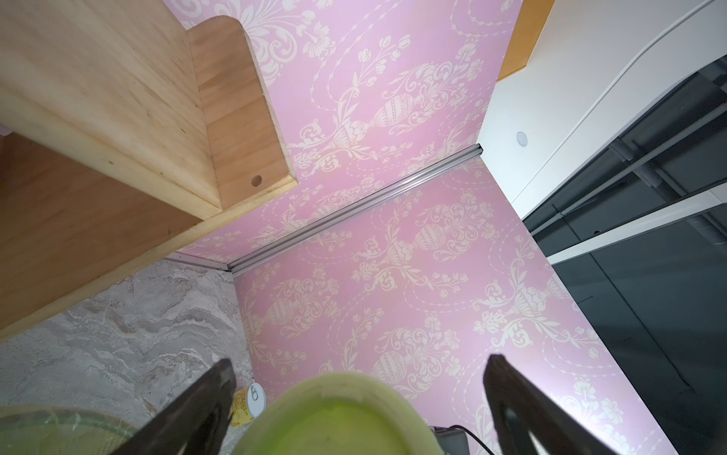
Q: Do you think the pale green lid at (335,418) or the spot at (319,278) is closer to the camera?
A: The pale green lid at (335,418).
Q: How far does the wooden shelf at (118,118) lie from the point of view of this shot?
A: 118 mm.
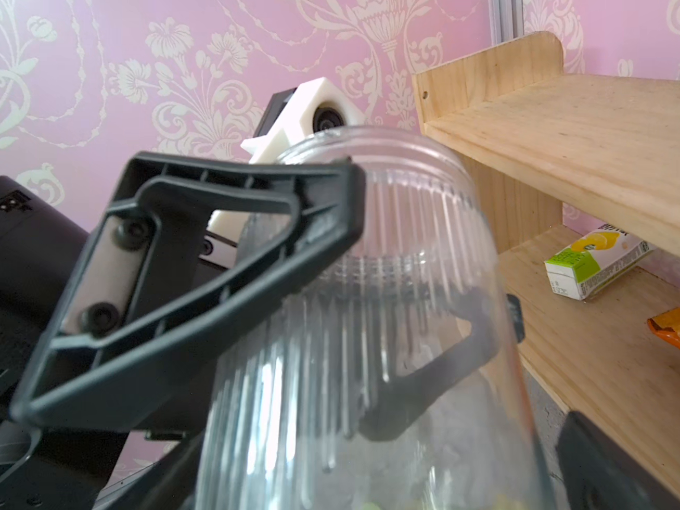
Q: Do you think the juice carton at (592,267) or the spot at (558,27) is closer to the camera?
A: The juice carton at (592,267).
Q: How far does the spot at (79,88) lie from the point of view of this shot?
A: 454 mm.
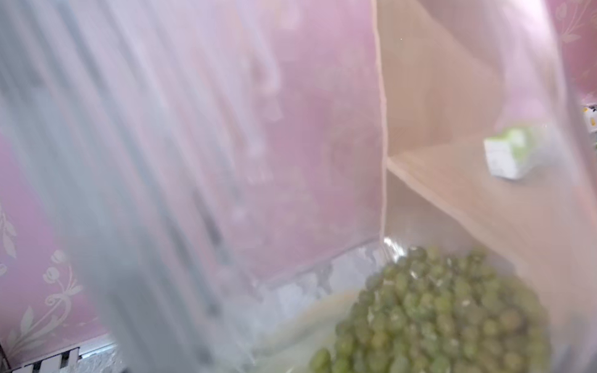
Q: Do you think the spot at (168,348) or the spot at (588,17) is closer to the camera?
A: The spot at (168,348).
Q: How far does the spot at (575,61) lie from the point of view of this shot?
A: 497 mm.
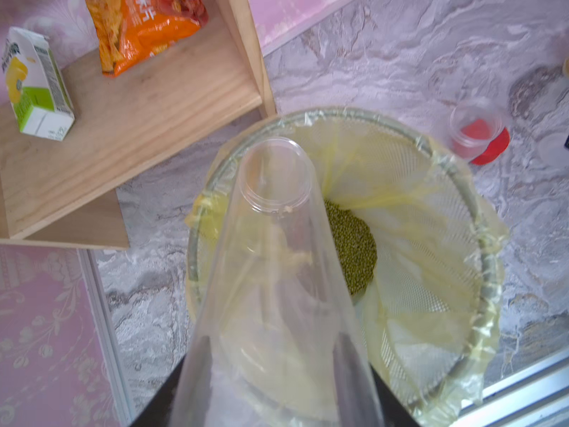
Q: Do you think the mung beans at (352,248) or the spot at (265,40) is closer to the camera?
A: The mung beans at (352,248).
Q: How far does the juice carton at (37,81) lie from the point of view of this shot?
A: 279 mm.
